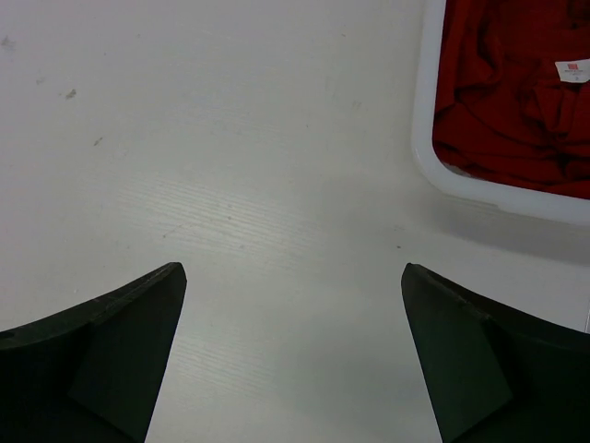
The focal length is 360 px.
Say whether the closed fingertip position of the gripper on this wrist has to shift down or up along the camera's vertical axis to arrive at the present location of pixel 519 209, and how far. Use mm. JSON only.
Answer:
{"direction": "up", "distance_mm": 28}

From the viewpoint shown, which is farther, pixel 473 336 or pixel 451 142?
pixel 451 142

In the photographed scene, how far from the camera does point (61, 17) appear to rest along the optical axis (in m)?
0.380

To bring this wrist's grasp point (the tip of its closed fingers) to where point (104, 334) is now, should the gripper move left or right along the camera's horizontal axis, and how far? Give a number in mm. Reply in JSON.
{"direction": "left", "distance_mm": 46}

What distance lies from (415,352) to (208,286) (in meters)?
0.193

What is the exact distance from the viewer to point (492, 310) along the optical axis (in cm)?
9.2

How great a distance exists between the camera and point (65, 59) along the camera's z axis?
1.223 ft

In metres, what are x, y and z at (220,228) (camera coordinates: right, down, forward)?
(-0.066, 0.008, 0.340)

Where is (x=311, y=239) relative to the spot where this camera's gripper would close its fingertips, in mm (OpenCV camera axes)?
(18, -3, 187)

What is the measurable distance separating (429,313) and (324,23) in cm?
34.1

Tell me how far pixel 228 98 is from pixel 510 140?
0.262 meters

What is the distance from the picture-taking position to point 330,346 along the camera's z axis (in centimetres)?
32.1

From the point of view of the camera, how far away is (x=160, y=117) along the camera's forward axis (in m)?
0.359

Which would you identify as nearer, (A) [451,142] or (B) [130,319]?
(B) [130,319]

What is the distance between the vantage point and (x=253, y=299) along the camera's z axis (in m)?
0.330

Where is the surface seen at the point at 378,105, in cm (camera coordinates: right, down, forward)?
(8.5, -11.1, 35.3)

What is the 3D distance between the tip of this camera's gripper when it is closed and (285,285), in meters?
0.186

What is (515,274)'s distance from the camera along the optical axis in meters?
0.324

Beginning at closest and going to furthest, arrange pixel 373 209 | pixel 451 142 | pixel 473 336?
pixel 473 336
pixel 451 142
pixel 373 209

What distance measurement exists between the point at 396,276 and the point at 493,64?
0.649 ft

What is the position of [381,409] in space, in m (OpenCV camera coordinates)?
(0.077, 0.163, 0.311)

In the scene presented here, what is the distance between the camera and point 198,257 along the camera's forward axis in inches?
13.27

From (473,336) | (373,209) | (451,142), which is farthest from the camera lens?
(373,209)

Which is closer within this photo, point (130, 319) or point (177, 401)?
point (130, 319)

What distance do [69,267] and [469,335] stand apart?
35.6 centimetres

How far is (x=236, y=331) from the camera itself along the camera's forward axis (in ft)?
1.070

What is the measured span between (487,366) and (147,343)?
3.74 inches
